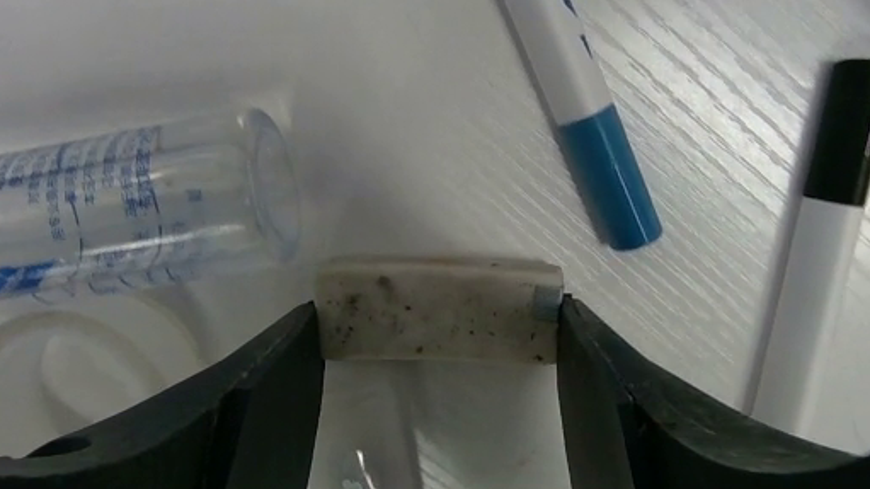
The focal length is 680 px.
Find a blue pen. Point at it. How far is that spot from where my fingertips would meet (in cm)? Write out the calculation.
Where the fingertips would meet: at (441, 317), depth ≈ 14.9 cm
Blue pen: at (552, 31), depth ≈ 14.1 cm
Forward = object depth − fingertip depth = 14.1 − 14.9 = -0.8 cm
Right of the fingertips ≈ 2.4 cm
Down from the fingertips ≈ -6.1 cm
Total distance = √(forward² + right² + down²) = √((-0.8)² + 2.4² + (-6.1)²) = 6.6 cm
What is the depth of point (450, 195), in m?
0.150
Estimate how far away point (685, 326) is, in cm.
15.5
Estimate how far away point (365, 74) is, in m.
0.146
